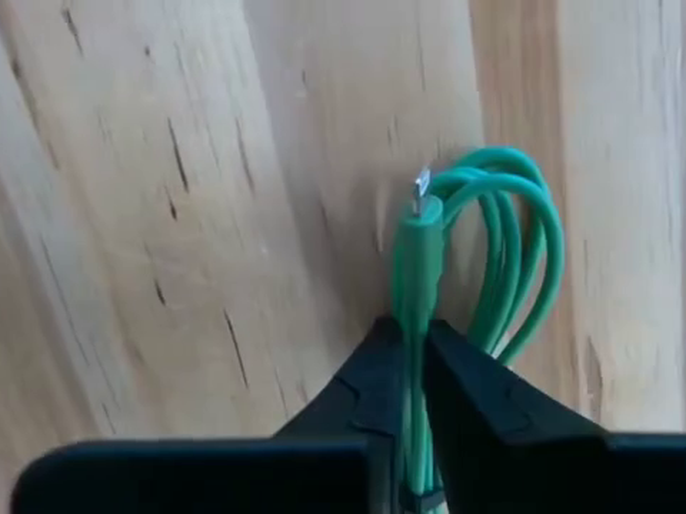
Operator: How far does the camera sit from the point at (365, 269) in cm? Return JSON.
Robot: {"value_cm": 10}
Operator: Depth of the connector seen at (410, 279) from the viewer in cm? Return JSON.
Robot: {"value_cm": 10}
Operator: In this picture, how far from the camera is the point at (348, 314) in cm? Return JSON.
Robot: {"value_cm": 10}
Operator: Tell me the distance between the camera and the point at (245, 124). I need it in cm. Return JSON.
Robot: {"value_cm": 9}
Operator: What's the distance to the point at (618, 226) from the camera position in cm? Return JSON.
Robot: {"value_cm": 10}
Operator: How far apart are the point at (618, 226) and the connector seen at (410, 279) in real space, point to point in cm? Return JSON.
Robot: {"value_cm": 5}
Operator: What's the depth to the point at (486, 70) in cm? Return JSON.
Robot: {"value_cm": 9}
